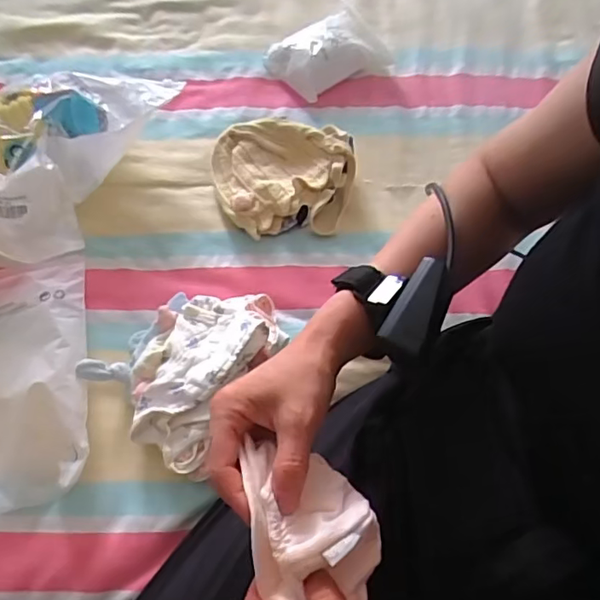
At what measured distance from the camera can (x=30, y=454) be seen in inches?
19.95

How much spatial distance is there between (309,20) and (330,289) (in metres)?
0.425

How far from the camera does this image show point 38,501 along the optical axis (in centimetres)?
50.2

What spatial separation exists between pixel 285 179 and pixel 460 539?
438 mm

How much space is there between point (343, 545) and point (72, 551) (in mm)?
313

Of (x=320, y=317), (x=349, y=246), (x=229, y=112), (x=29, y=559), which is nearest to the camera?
(x=320, y=317)

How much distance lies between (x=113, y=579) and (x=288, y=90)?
1.982ft

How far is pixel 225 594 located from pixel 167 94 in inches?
20.56

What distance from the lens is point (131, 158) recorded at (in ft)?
2.284

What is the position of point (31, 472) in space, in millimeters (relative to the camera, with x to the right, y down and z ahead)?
(-255, 164, 504)

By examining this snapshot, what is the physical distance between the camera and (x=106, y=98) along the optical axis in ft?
2.053

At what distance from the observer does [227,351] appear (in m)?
0.512

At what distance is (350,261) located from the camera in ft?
2.069

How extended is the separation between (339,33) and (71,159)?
379mm

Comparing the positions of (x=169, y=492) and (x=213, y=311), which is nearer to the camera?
(x=169, y=492)

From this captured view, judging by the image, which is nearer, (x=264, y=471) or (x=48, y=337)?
(x=264, y=471)

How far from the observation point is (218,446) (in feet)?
1.097

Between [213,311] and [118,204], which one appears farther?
[118,204]

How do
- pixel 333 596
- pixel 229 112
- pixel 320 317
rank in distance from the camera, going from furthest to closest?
1. pixel 229 112
2. pixel 320 317
3. pixel 333 596

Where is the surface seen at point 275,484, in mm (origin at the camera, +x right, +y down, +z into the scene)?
(-15, 112, 329)

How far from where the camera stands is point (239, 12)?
0.816 m

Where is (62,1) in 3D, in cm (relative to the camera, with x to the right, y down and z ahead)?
(-35.4, -44.2, 83.0)

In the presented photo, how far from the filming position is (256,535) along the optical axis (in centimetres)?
31.9
